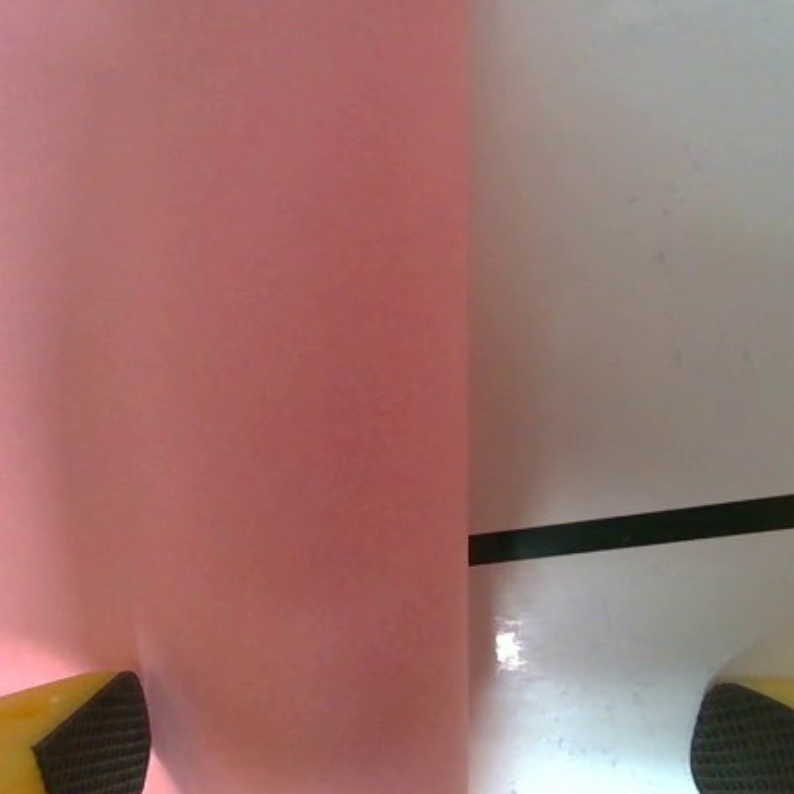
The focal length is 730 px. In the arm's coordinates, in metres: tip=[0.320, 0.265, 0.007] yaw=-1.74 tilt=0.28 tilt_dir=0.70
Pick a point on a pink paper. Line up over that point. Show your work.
Pink paper: pixel (147, 269)
Where the gripper would land: (435, 705)
Offset right in the image ≈ -0.030 m
Offset up in the image ≈ 0.056 m
Image right, in the arm's axes = (cos(yaw), sin(yaw)) = (cos(-1.74), sin(-1.74)) = (-0.168, -0.986)
Image up, in the arm's axes = (-sin(yaw), cos(yaw)) = (0.986, -0.168)
Move = offset right × image right + offset up × image up = -0.030 × (-0.168, -0.986) + 0.056 × (0.986, -0.168) = (0.060, 0.020) m
Target = tip + move = (0.320, 0.265) + (0.060, 0.020) = (0.380, 0.285) m
Length of the move = √(0.060² + 0.020²) = 0.063 m
Already lined up (within 0.02 m)? 0.063 ≥ 0.02, so no
